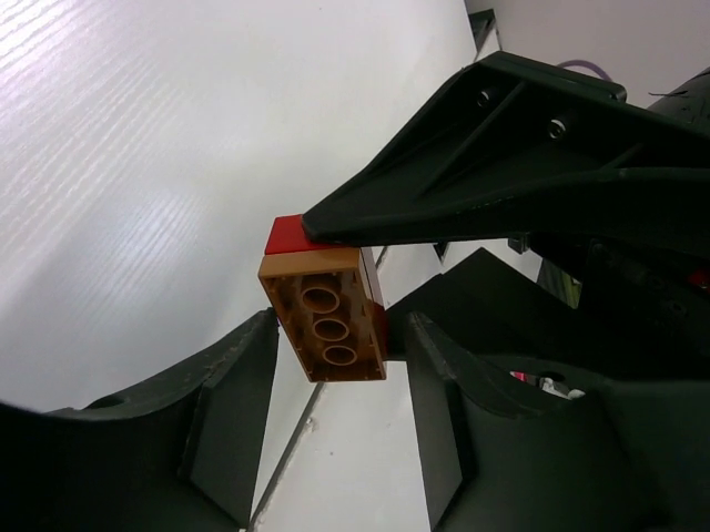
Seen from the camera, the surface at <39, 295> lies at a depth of 0.233 meters.
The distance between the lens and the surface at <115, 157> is 0.260 meters.
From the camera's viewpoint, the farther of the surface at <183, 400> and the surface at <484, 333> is the surface at <484, 333>.
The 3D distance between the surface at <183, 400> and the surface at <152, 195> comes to 0.241 meters.
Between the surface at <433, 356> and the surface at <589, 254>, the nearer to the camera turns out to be the surface at <433, 356>.
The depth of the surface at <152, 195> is 0.280 meters.
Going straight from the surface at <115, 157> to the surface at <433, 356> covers 0.244 meters.
